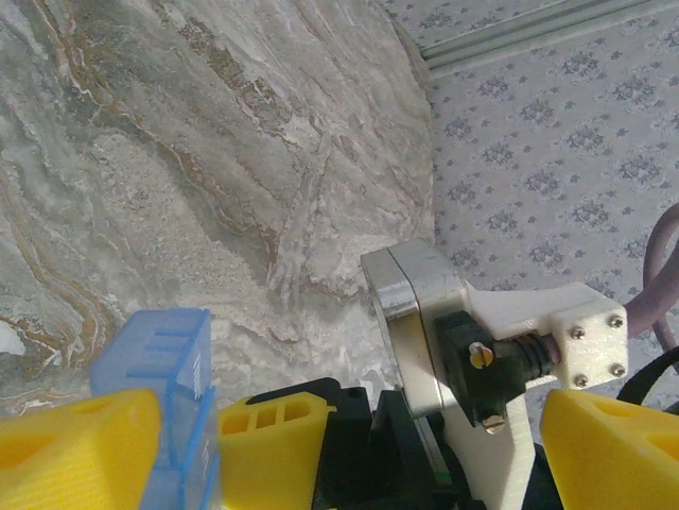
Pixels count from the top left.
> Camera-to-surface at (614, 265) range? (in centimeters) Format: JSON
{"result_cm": 60.5}
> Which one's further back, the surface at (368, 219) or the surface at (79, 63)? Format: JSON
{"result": "surface at (368, 219)"}
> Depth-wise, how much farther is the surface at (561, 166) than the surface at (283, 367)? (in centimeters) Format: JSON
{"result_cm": 27.8}
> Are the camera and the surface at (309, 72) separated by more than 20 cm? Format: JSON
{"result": true}
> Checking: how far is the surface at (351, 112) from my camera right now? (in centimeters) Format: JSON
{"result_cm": 48.8}
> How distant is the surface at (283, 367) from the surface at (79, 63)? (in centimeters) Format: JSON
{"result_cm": 26.5}
